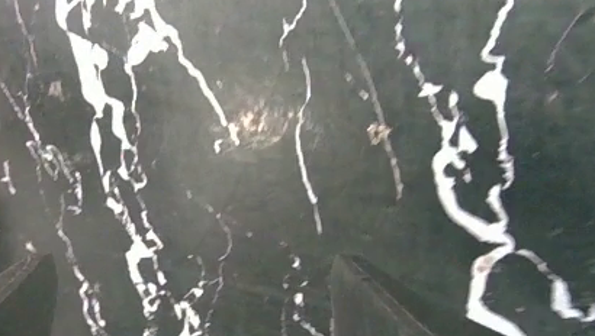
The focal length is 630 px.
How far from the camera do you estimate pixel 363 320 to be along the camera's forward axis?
12.1cm

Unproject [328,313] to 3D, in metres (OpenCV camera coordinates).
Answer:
(0.010, 0.048, 0.208)

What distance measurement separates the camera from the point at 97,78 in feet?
0.75

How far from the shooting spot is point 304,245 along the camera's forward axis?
0.671ft

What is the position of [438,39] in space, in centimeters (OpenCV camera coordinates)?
(3.4, -3.2, 16.5)

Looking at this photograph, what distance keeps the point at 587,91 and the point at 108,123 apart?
157mm

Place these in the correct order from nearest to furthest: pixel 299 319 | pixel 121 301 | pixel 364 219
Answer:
pixel 364 219 < pixel 299 319 < pixel 121 301

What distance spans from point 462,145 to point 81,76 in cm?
14.1

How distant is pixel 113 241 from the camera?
251 millimetres

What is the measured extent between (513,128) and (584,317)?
52 mm

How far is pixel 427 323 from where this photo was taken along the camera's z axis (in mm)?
101

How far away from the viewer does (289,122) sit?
0.19 metres

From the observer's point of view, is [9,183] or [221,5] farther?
[9,183]

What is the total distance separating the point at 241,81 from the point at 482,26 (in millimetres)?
72

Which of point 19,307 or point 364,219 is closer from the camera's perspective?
point 19,307

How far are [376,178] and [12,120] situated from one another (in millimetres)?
167

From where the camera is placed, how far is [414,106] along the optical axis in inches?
6.80

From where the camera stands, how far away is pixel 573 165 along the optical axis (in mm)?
159

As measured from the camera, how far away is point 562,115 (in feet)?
0.51

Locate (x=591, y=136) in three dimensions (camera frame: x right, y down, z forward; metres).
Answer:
(0.066, -0.007, 0.155)

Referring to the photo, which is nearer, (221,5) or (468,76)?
(468,76)

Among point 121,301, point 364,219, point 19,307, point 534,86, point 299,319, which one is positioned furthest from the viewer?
point 121,301

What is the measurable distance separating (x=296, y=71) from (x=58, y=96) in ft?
0.36
